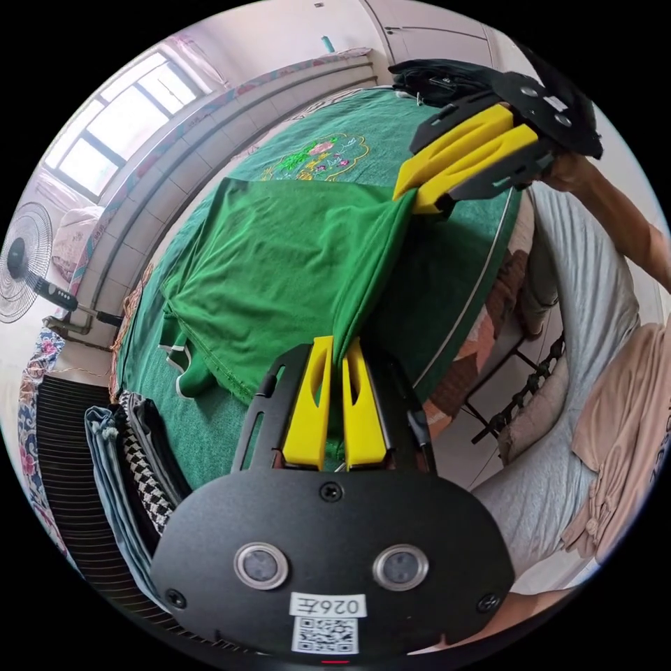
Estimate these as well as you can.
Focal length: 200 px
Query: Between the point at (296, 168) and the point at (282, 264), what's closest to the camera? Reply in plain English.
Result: The point at (282, 264), it seems.
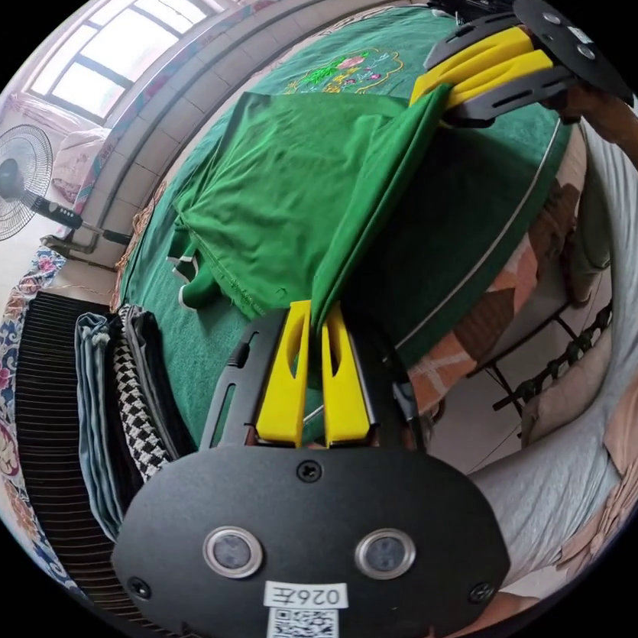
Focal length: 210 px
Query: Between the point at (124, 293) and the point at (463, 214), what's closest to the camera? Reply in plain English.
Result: The point at (463, 214), it seems.
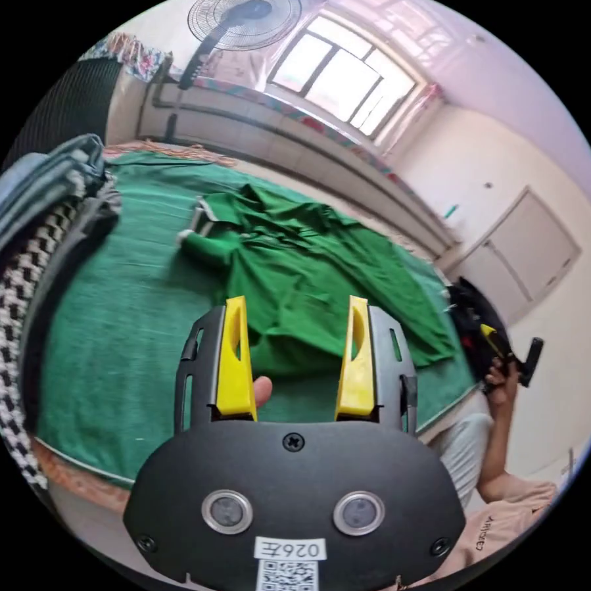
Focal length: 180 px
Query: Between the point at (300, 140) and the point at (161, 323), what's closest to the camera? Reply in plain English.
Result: The point at (161, 323), it seems.
